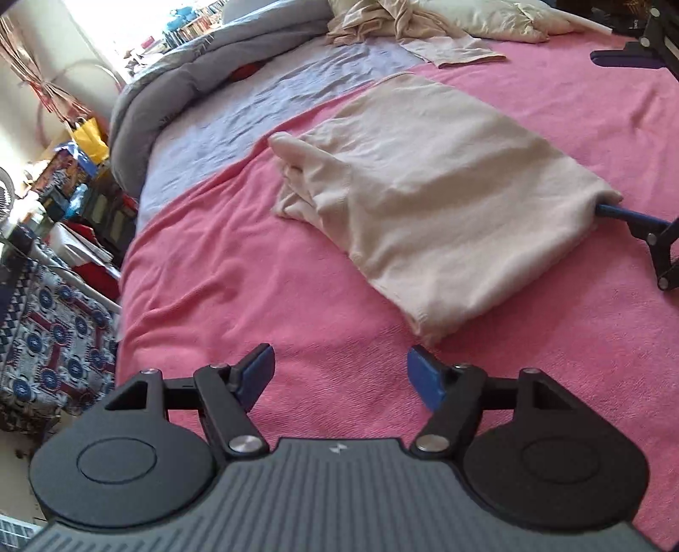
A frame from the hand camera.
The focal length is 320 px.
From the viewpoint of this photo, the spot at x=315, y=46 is 657 mm away.
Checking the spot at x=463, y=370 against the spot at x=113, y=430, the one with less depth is the spot at x=113, y=430.
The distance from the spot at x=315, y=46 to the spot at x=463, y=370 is 843 mm.
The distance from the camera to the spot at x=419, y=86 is 284 mm.
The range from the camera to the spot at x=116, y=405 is 70 mm.
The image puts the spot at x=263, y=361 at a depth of 123 mm.
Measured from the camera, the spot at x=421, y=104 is 275 mm away.
